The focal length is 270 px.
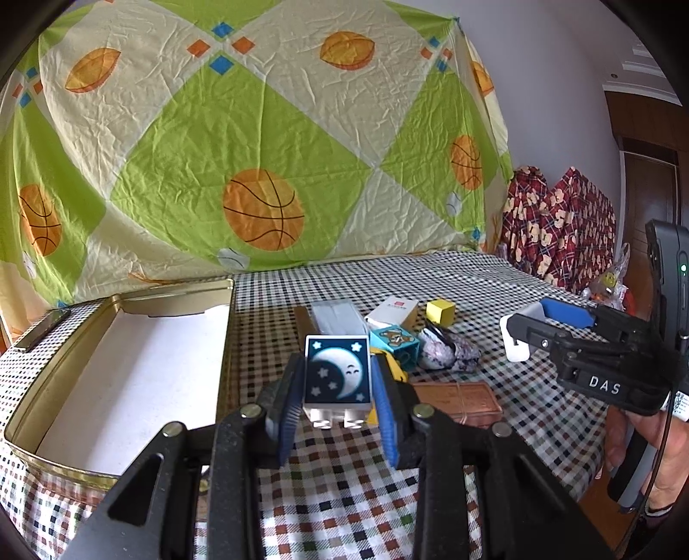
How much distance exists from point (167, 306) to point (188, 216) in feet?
0.60

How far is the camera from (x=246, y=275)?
50.4 centimetres

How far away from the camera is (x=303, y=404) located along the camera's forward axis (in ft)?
0.35

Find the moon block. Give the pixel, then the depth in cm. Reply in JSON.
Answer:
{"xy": [337, 374], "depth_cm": 11.3}

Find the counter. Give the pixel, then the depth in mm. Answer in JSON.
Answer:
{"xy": [473, 280], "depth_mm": 470}

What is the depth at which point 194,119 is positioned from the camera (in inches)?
13.31

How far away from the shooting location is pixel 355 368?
0.377 ft

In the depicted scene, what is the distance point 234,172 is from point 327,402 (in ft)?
1.43

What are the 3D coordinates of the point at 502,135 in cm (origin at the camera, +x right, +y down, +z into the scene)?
(50.8, -48.9, 57.9)

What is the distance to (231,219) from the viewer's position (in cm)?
43.4

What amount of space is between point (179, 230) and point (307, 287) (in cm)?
26.3

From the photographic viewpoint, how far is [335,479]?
13.1 cm

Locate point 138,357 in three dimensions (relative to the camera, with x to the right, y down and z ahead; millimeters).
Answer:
(-217, 69, 223)

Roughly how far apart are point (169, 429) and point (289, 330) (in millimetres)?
246

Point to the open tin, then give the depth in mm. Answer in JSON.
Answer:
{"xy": [116, 371], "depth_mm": 195}

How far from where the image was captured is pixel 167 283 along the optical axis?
1.479 feet

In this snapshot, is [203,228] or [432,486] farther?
[203,228]

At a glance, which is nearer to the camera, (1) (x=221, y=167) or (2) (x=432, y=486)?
(2) (x=432, y=486)

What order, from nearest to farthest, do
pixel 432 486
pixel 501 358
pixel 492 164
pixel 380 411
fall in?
pixel 432 486 → pixel 380 411 → pixel 501 358 → pixel 492 164

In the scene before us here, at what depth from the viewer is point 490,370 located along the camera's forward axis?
0.22m
